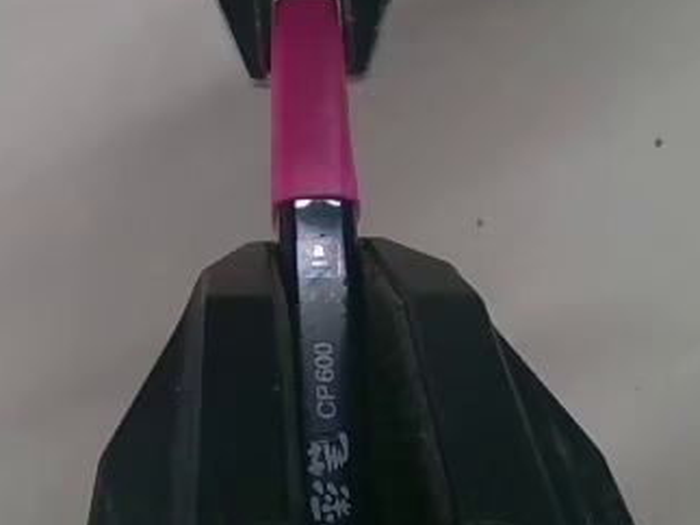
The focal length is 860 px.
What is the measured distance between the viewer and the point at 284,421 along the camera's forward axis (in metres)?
0.066

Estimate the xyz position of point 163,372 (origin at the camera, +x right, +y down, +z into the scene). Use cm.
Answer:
(-1.6, 1.0, 7.4)

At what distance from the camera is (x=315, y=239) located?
9.3cm

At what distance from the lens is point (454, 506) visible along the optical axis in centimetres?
6.2

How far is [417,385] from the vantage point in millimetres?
71

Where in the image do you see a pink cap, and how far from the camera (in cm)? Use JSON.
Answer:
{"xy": [317, 111], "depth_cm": 10.3}

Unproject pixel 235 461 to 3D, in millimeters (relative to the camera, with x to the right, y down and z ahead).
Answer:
(-8, 14, 62)

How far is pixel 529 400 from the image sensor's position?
7.2 cm

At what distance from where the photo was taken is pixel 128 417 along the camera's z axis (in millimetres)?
69

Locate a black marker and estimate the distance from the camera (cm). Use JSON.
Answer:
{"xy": [328, 398], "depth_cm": 8.2}

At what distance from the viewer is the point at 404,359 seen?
0.075 m

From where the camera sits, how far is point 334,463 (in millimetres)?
79
